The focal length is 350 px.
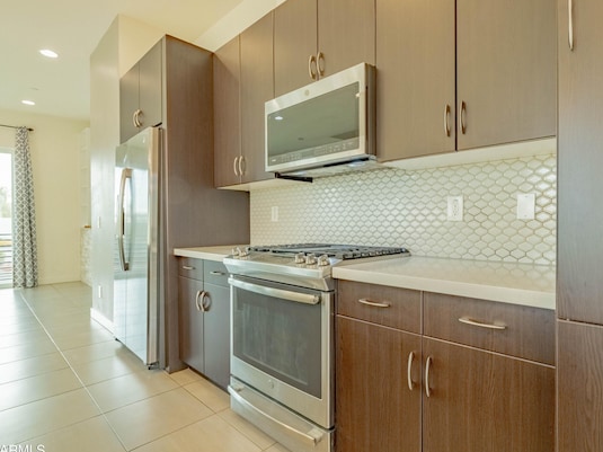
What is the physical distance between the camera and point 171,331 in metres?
2.54

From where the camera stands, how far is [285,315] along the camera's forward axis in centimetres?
158

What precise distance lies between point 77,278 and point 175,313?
5.12m

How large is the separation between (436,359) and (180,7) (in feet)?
11.4

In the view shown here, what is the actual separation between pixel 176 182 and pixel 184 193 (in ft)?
0.32

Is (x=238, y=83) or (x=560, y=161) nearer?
(x=560, y=161)

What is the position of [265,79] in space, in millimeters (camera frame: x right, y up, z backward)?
(-219, 910, -2184)

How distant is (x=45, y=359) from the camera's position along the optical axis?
2.84 metres

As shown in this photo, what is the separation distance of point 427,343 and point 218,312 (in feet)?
4.67

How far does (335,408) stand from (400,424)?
0.31 meters

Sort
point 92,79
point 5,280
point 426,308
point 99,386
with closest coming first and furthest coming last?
point 426,308
point 99,386
point 92,79
point 5,280

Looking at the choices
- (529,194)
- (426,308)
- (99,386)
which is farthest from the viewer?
(99,386)

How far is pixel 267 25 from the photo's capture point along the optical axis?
217 centimetres

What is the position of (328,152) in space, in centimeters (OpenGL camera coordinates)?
(14, 36, -172)

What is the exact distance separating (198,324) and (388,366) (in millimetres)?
1523

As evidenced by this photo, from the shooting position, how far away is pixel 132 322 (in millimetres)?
2751

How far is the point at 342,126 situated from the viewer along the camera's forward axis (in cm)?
166

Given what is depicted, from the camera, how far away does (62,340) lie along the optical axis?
3.28m

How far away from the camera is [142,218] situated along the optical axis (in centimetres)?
259

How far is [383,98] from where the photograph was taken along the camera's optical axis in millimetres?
1550

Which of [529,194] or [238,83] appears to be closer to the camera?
[529,194]

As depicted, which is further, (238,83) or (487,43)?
(238,83)

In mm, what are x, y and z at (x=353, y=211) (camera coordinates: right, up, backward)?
(320, 88, -2092)
